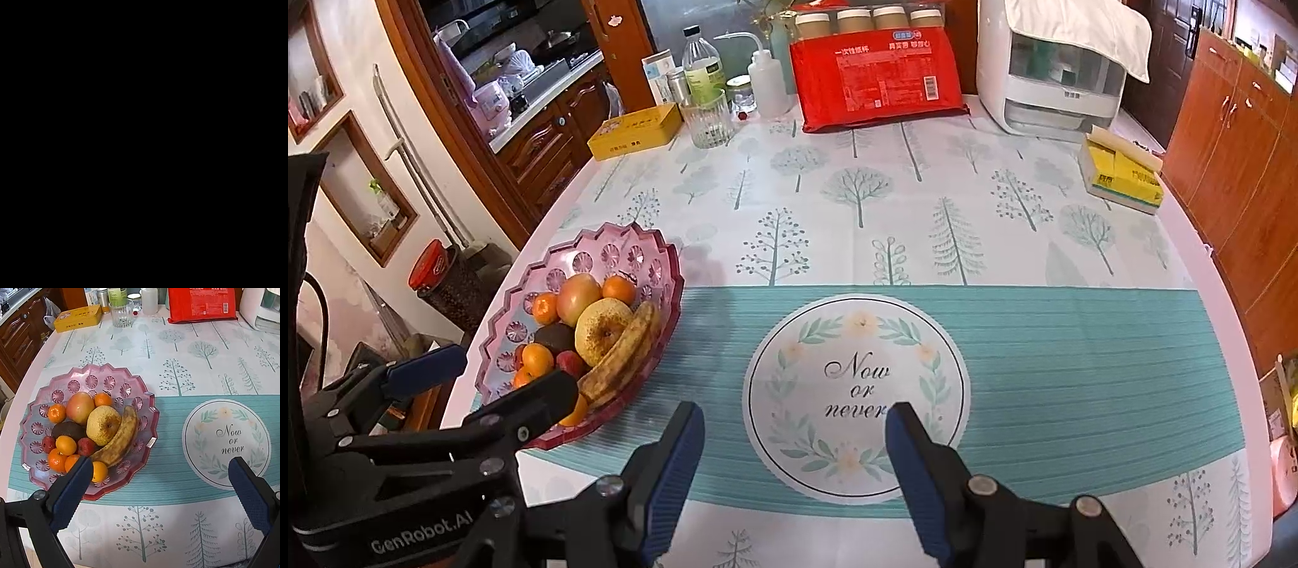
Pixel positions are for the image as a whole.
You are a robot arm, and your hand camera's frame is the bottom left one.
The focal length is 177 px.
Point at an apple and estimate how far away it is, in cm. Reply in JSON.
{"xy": [80, 406], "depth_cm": 30.3}
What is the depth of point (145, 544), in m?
0.23
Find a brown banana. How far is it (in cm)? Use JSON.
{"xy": [121, 439], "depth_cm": 27.4}
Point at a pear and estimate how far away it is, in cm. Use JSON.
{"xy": [103, 424], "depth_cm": 28.2}
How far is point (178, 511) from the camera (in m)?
0.27
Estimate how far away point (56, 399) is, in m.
0.34
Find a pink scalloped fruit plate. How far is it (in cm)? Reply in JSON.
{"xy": [105, 381], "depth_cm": 36.2}
